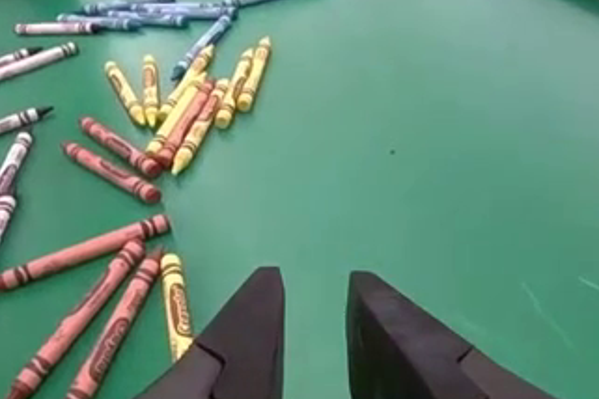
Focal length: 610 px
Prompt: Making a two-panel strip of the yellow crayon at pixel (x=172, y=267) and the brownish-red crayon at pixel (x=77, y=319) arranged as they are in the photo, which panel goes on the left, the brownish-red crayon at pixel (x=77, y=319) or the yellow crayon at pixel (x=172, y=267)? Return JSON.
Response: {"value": "the brownish-red crayon"}

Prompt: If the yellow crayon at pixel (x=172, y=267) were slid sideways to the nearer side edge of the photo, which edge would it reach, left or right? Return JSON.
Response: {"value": "left"}

